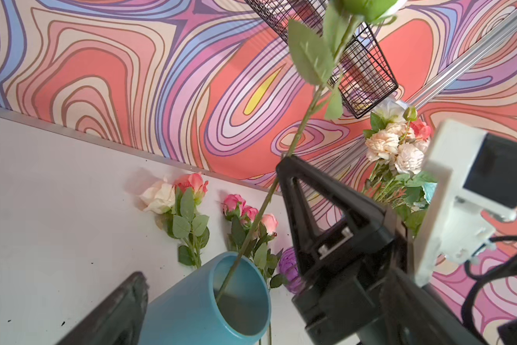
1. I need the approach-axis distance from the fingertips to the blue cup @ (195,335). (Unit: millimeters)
approximately 56 millimeters
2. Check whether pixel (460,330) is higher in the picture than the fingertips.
no
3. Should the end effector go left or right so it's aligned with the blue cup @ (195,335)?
left
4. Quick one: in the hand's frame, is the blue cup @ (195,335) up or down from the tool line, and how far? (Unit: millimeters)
132 millimeters down
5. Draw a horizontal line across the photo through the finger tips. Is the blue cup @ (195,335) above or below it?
below
